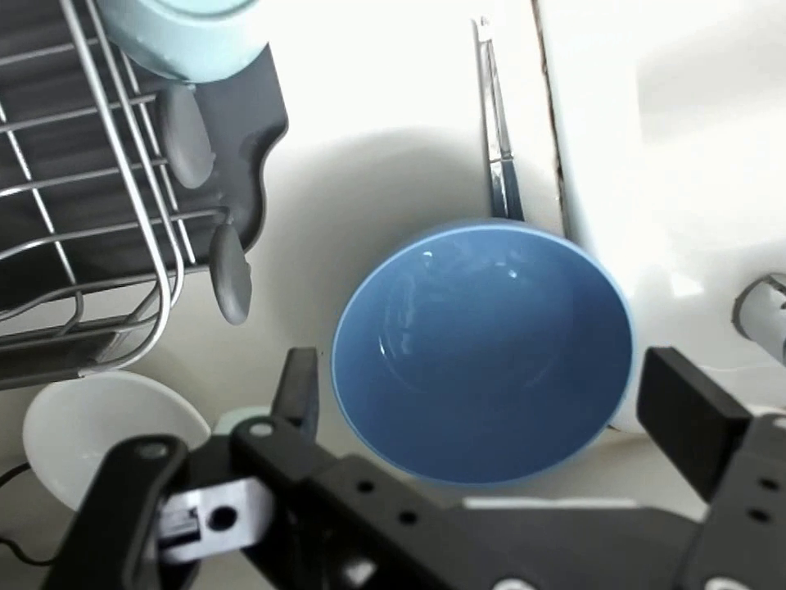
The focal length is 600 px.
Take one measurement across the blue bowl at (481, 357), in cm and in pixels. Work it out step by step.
Actual size: about 16.3 cm
Edge pixels: (364, 441), (601, 268)
Size in pixels = sqrt((601 - 364)^2 + (441 - 268)^2) = 293 px
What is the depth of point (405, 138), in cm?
35.0
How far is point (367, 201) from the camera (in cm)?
36.6
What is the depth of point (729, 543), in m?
0.076
